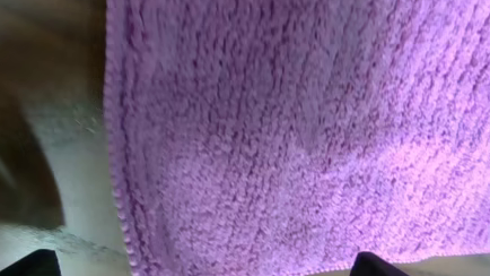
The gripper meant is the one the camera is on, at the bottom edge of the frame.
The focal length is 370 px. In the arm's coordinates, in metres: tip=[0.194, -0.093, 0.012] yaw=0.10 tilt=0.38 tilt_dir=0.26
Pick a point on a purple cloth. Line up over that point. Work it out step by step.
Purple cloth: pixel (332, 100)
Spot straight below the gripper: (172, 222)
Offset right in the image ≈ 0.053 m
Offset up in the image ≈ 0.035 m
Image right, in the arm's axes = (cos(yaw), sin(yaw)) = (cos(0.10), sin(0.10)) = (0.995, 0.100)
Image up, in the arm's axes = (-sin(yaw), cos(yaw)) = (-0.100, 0.995)
Move = offset right × image right + offset up × image up = 0.053 × (0.995, 0.100) + 0.035 × (-0.100, 0.995) = (0.049, 0.040) m
Goal = tip + move = (0.194, -0.093) + (0.049, 0.040) = (0.243, -0.053) m
Length of the move = √(0.049² + 0.040²) = 0.063 m
Lined up before the move (within 0.02 m)? 0.063 ≥ 0.02, so no
